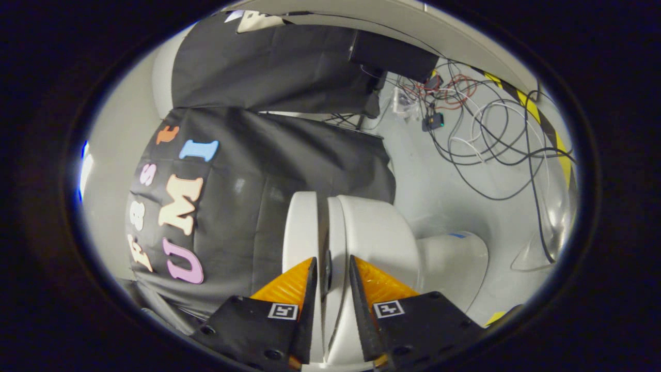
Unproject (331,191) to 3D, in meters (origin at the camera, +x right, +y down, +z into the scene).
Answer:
(-0.012, -0.005, 0.823)

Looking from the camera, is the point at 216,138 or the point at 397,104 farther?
the point at 216,138

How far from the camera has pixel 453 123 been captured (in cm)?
39.5

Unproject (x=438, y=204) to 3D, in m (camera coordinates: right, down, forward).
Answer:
(0.348, 0.046, 0.491)

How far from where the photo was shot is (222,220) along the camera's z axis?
68.1 cm

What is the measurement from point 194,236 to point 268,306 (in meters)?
0.900

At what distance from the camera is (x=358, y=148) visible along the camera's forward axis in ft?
2.957

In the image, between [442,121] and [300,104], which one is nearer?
[442,121]

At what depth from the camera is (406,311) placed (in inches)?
2.20

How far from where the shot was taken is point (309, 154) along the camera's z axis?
33.86 inches

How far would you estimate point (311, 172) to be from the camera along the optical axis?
0.844 meters

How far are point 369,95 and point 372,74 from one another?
18.6 cm

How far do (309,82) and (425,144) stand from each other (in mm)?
765

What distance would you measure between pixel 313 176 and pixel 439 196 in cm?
58.5

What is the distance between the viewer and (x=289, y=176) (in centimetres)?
81.6

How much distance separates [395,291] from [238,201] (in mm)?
814

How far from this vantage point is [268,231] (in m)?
0.716

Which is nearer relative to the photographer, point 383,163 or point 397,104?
point 397,104

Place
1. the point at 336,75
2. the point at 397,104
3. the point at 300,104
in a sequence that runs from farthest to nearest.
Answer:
the point at 300,104 > the point at 336,75 > the point at 397,104

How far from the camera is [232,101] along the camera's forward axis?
812 mm

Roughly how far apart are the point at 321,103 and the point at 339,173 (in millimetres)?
572

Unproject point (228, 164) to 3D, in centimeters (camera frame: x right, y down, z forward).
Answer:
(-56.3, -17.6, 76.5)

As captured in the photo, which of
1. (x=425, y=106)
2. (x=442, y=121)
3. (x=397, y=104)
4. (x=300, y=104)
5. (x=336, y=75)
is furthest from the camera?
(x=300, y=104)
